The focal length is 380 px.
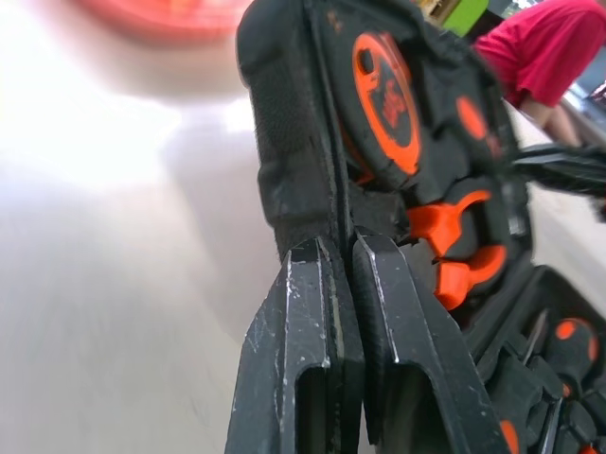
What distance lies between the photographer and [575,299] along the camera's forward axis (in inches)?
9.64

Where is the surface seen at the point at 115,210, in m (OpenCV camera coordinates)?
(-0.083, -0.007, 0.162)

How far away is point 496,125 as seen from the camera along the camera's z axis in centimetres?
22.0

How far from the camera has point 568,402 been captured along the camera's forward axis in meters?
0.206

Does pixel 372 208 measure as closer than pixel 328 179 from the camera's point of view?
No

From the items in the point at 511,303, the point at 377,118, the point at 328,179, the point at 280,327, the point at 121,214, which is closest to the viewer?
the point at 280,327

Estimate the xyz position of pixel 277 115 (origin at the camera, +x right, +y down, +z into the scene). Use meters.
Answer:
(-0.008, -0.032, 0.108)

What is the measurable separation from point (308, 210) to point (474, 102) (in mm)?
147

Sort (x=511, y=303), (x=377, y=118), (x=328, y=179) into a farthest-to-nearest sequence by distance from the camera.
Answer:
(x=511, y=303)
(x=377, y=118)
(x=328, y=179)

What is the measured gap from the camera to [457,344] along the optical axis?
0.203ft

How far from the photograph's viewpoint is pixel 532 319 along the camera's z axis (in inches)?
8.66

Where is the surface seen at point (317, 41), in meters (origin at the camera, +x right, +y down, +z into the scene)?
(0.003, -0.051, 0.101)

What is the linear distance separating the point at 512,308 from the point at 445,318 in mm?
166

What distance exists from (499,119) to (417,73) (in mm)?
95

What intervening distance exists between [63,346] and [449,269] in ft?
0.474

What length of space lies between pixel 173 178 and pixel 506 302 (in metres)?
0.184

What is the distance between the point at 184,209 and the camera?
17.9cm

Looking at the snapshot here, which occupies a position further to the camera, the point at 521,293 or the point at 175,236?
the point at 521,293

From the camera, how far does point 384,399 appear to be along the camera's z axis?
59 mm

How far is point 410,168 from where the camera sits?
0.138 metres

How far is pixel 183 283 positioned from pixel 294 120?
8.8 centimetres

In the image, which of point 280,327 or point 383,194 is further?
point 383,194

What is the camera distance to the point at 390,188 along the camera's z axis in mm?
132
